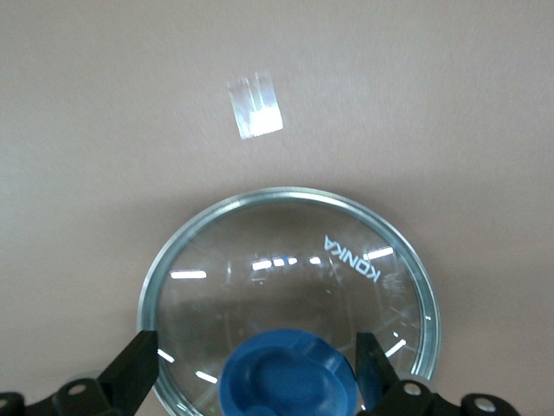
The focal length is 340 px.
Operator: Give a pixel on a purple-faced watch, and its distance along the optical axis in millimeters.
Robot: I don't see a purple-faced watch.
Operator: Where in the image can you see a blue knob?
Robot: <290, 377>
